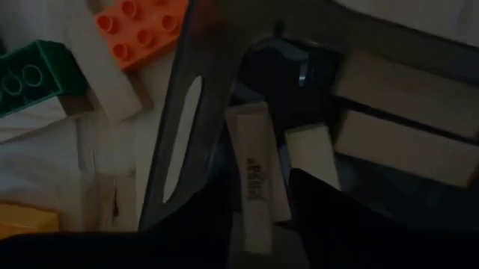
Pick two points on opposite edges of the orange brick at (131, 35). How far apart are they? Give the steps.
Actual size ≈ 4.4 cm
Endpoints: (102, 35), (179, 35)
Apparent size = 179 - 102 = 77 px
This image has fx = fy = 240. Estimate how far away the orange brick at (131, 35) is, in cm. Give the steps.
Depth = focal length · actual size / apparent size = 240 · 4.4 / 77 = 13.7 cm
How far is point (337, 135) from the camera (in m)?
0.144
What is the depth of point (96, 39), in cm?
14.2
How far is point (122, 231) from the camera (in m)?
0.193
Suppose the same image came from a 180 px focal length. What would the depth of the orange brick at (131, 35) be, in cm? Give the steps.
Depth = focal length · actual size / apparent size = 180 · 4.4 / 77 = 10.3 cm
